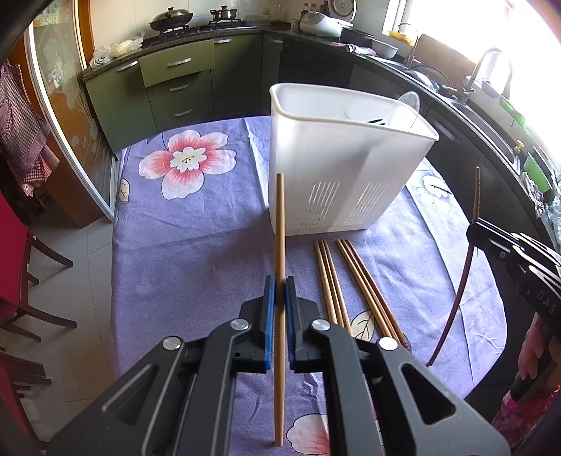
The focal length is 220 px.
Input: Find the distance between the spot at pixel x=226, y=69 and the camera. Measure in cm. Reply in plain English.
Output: Its depth is about 120.5 cm.
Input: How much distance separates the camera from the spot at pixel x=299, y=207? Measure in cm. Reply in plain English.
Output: That's 20.6 cm.
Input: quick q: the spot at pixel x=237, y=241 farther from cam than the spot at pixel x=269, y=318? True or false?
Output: True.
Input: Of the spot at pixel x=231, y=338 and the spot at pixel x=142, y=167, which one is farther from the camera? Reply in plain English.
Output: The spot at pixel x=142, y=167, by depth.
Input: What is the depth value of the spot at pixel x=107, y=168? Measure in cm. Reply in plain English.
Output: About 111.6 cm.
